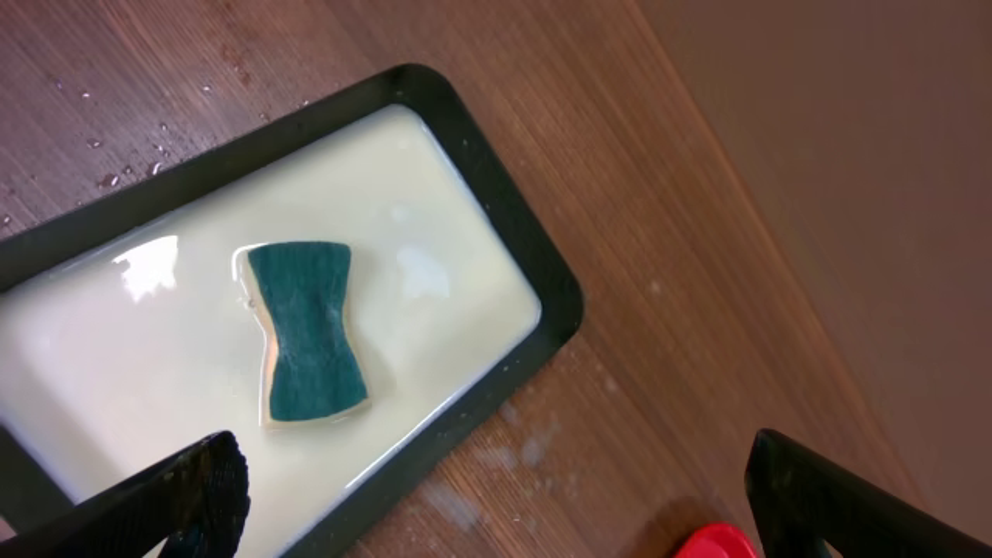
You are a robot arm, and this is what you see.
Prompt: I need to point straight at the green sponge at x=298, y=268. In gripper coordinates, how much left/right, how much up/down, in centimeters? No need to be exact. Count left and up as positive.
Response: [+10, -3]

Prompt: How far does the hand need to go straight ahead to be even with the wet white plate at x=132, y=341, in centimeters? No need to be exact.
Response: 13

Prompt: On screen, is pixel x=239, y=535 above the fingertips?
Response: no

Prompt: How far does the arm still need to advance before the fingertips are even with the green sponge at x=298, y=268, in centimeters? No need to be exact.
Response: 15

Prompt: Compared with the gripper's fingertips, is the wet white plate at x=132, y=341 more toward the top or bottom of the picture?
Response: top

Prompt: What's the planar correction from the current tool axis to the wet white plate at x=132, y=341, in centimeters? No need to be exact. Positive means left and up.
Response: [+17, -6]

